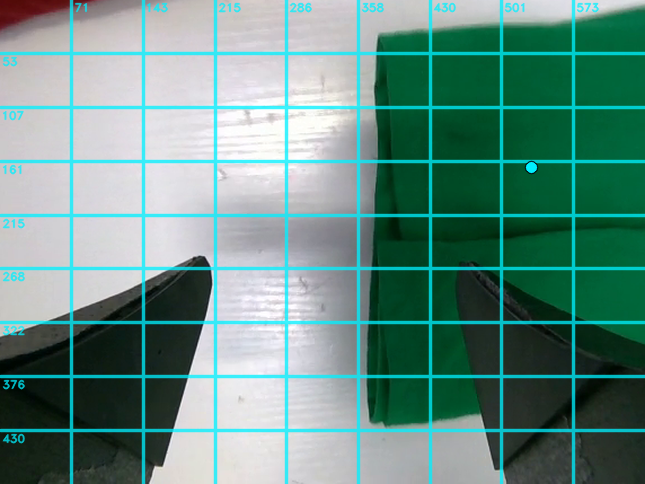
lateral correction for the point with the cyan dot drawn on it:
Right by 89 millimetres
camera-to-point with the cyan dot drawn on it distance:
201 millimetres
